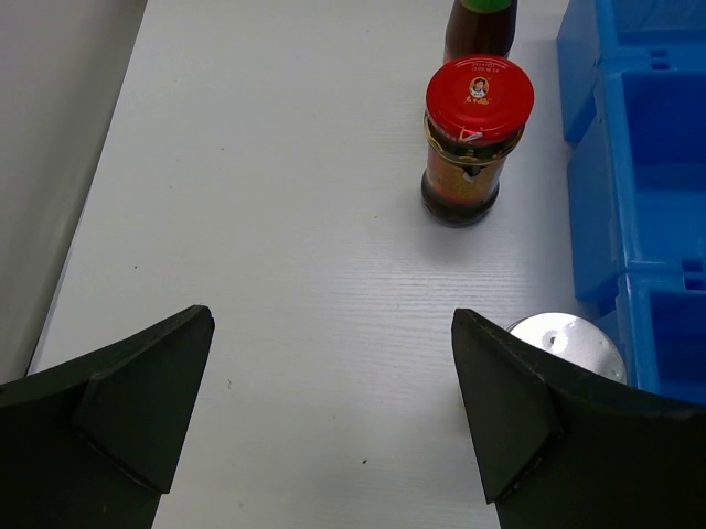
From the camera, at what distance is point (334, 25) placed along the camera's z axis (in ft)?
1.578

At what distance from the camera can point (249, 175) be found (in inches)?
16.98

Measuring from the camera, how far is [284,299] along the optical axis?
1.262ft

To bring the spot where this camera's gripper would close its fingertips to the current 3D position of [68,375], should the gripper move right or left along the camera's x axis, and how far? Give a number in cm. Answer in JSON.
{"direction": "left", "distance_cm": 5.0}

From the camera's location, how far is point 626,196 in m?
0.259

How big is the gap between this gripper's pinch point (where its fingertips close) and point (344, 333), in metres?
0.221

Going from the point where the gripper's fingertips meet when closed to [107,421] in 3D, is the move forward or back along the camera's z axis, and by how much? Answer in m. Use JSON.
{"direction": "back", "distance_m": 0.063}

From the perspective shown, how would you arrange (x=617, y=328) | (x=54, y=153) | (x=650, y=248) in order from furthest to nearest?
(x=54, y=153), (x=650, y=248), (x=617, y=328)

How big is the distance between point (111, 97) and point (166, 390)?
52.3 centimetres

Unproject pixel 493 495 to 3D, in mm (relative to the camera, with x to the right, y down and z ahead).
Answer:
(37, 57, 108)

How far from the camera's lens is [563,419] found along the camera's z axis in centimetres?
7.3

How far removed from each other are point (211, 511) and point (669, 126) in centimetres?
46.4

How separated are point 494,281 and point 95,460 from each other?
1.091 ft

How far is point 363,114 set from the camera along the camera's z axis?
0.436 m

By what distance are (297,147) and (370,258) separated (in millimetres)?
142

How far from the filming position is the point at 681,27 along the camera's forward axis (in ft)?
1.352

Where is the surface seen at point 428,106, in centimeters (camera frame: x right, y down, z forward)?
(5.3, -10.3, 27.4)

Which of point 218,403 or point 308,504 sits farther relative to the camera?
point 218,403

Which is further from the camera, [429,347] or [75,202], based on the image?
[75,202]

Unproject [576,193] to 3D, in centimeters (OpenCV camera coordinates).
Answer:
(19.0, -6.2, 35.2)

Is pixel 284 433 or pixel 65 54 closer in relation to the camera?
pixel 284 433

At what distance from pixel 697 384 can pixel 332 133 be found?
1.214ft

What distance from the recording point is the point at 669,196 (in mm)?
364

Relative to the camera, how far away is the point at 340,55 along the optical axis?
1.528 ft

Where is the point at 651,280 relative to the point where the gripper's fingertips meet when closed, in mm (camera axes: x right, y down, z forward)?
(177, -10, 90)

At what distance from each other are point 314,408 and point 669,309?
0.256 metres

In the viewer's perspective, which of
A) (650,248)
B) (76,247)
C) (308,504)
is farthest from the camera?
(76,247)
